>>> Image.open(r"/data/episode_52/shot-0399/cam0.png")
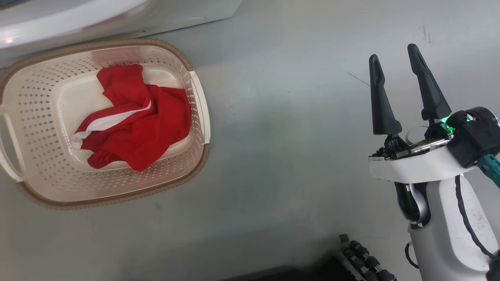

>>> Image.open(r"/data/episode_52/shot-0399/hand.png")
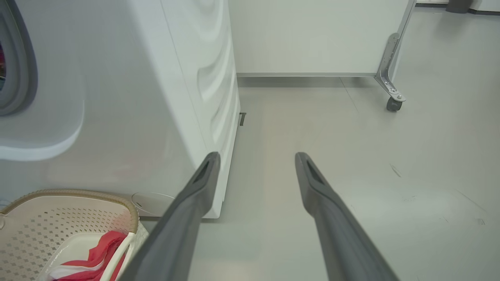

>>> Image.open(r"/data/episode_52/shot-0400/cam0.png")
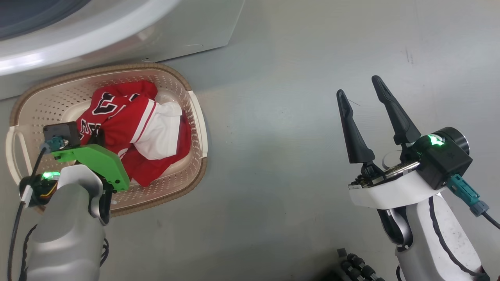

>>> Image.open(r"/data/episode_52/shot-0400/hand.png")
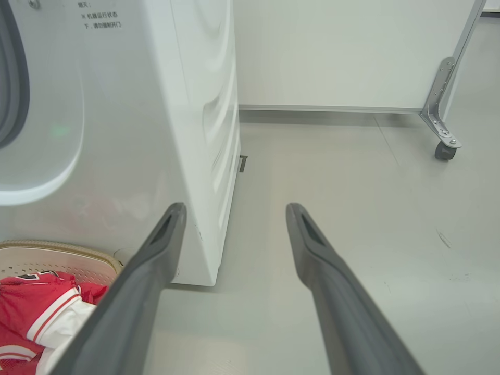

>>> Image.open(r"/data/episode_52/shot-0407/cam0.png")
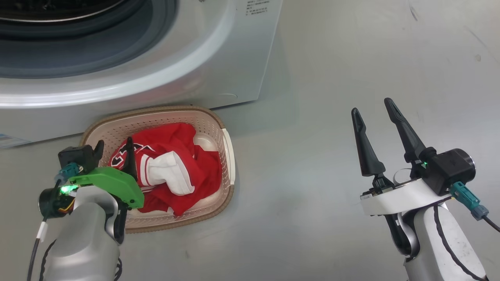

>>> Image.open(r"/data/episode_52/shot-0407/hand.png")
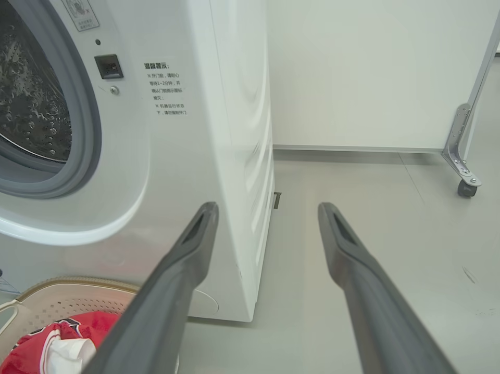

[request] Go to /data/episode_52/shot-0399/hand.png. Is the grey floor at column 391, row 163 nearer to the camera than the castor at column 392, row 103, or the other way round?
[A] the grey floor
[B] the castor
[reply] A
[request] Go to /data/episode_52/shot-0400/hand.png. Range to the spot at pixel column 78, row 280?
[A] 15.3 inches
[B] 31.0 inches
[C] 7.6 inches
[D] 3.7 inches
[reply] A
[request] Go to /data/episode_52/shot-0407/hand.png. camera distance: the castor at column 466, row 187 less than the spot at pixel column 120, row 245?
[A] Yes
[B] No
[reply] B
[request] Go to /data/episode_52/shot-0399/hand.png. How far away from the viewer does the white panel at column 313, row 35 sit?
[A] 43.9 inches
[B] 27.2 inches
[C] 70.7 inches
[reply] B
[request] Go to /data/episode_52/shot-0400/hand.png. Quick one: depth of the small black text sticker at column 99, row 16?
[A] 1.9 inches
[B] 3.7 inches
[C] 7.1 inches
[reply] C
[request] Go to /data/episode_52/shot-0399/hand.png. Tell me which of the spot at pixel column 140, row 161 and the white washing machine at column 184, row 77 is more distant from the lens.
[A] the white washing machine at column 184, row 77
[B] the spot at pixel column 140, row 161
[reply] B
